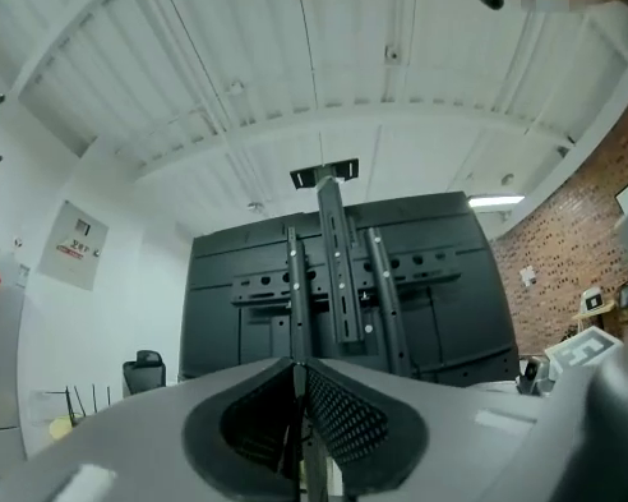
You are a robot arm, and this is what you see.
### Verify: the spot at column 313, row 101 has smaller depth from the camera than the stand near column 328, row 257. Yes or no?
No

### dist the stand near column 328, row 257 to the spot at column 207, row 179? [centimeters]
About 201.9 cm

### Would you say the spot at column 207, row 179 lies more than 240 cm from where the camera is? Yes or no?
No

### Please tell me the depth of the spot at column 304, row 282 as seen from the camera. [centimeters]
About 47.3 cm

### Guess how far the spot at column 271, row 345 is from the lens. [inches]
About 20.5 in

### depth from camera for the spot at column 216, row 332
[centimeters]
About 57.1 cm

